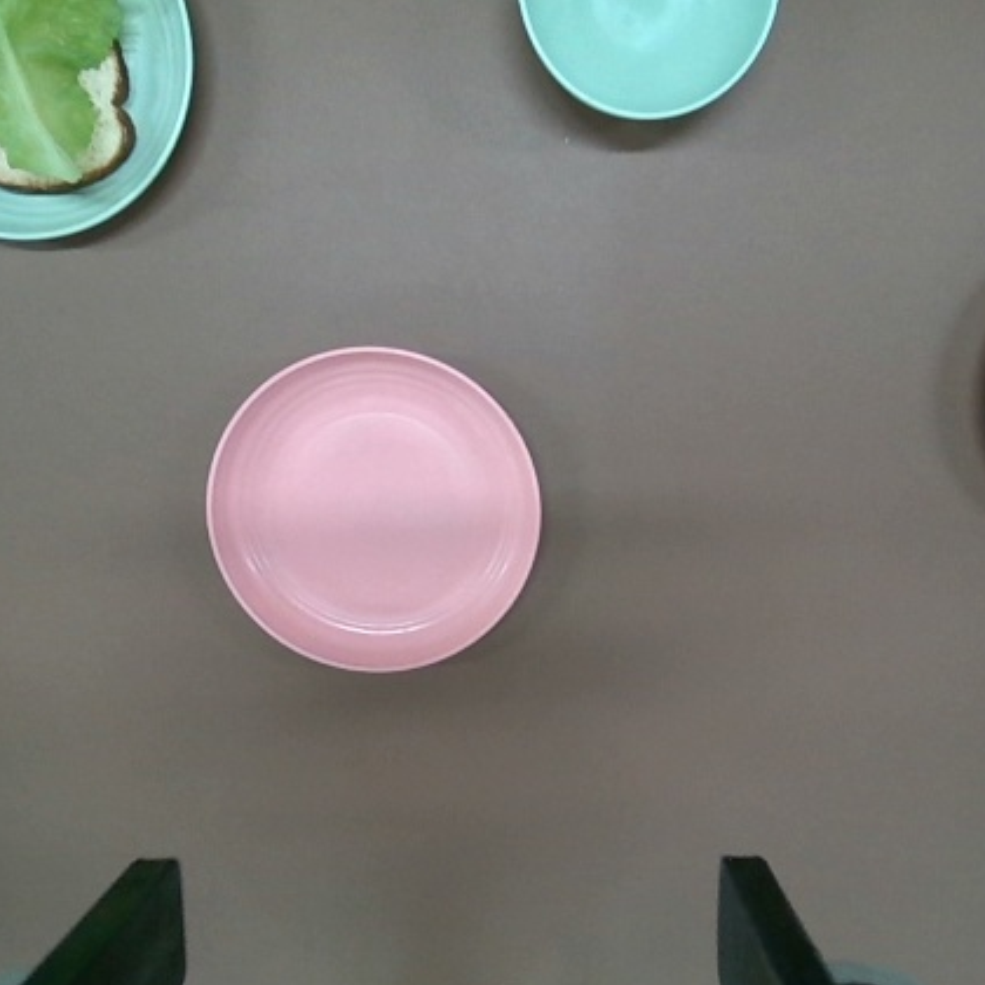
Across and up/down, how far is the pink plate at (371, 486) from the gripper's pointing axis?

Left: 0.077 m / up: 0.056 m

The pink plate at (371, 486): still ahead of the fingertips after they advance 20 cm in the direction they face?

Yes

